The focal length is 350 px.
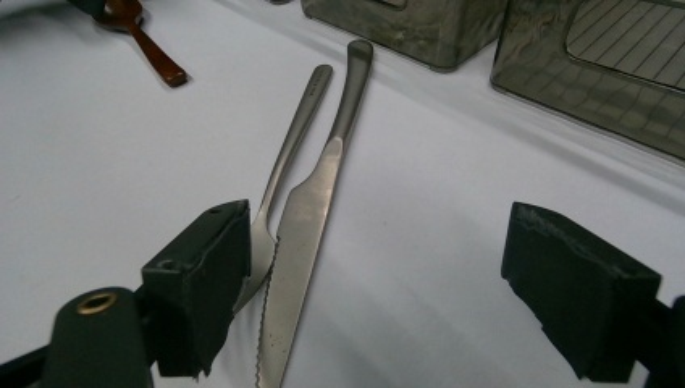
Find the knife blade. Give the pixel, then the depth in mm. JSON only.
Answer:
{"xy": [312, 201], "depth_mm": 165}

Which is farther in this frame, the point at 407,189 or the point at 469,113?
the point at 469,113

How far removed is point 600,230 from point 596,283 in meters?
0.09

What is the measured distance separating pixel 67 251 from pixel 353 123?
6.03 inches

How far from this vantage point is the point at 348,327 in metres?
0.12

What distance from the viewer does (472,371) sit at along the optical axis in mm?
112

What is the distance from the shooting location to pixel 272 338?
0.13 metres

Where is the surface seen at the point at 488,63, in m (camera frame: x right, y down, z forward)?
(0.093, -0.082, 0.222)

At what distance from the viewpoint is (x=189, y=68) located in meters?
0.26

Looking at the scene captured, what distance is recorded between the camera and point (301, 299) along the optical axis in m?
0.13

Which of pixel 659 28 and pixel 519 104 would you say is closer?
pixel 519 104

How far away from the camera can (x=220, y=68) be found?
9.98 inches

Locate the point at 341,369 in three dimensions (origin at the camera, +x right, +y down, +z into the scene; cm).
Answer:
(0.0, 5.8, 11.6)

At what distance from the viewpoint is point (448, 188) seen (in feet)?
0.53

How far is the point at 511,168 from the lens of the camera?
16.4cm

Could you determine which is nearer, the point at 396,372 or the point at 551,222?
the point at 551,222

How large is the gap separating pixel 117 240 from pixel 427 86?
0.18 metres

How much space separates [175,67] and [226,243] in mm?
220
